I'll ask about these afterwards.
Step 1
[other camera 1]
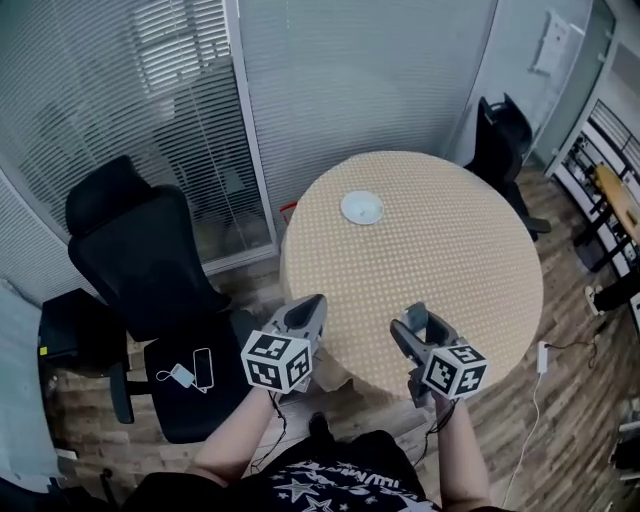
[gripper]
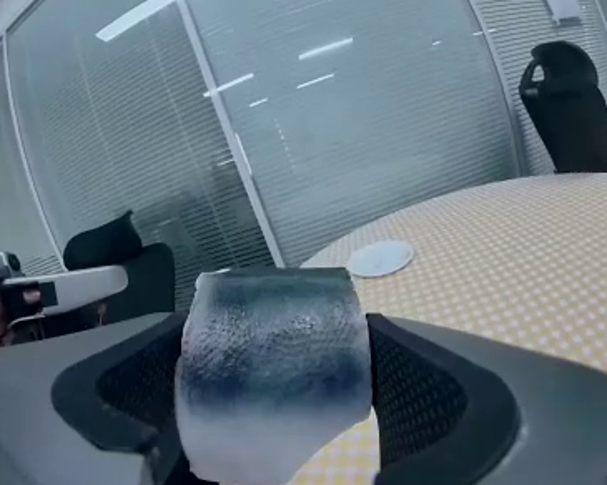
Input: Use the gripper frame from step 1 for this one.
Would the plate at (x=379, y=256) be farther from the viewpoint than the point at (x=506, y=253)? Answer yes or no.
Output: yes
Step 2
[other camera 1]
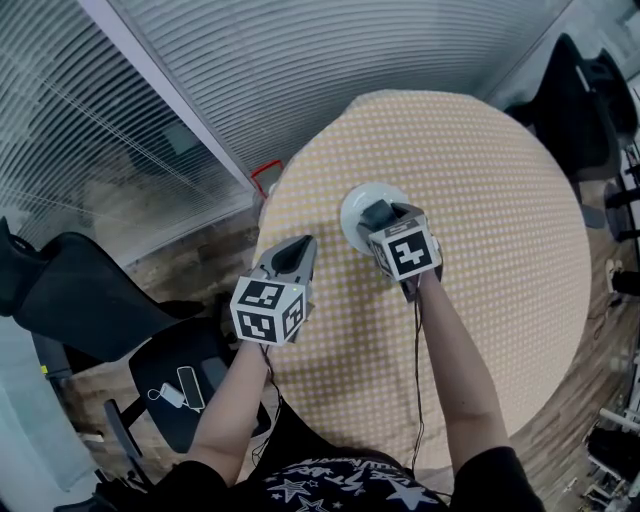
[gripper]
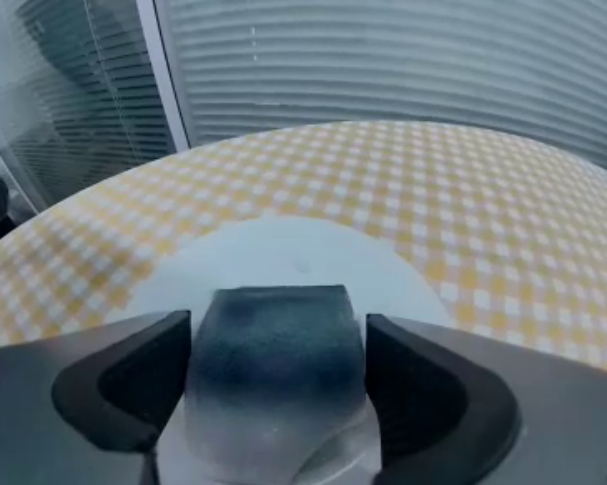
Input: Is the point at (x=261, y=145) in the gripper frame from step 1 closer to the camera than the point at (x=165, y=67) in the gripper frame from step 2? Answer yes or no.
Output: no
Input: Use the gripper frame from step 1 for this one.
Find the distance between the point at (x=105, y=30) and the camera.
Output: ~61.3 cm
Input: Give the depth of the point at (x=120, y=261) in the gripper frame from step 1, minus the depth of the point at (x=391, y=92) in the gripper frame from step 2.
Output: 39.2 cm
